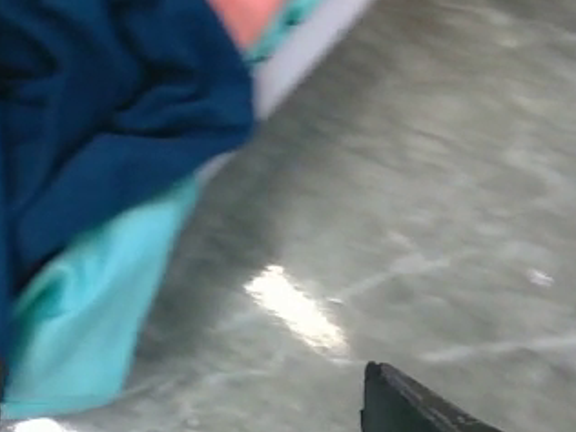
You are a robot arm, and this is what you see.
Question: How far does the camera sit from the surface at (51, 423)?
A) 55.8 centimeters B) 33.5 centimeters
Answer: B)

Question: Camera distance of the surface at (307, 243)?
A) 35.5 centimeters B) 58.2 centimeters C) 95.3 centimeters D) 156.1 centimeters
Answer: A)

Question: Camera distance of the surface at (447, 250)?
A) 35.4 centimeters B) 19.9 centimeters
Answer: A)

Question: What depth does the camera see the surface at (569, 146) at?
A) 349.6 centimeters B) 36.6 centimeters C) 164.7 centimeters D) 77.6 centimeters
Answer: B)

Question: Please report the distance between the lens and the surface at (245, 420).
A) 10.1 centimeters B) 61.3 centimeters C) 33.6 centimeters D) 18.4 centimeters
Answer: C)

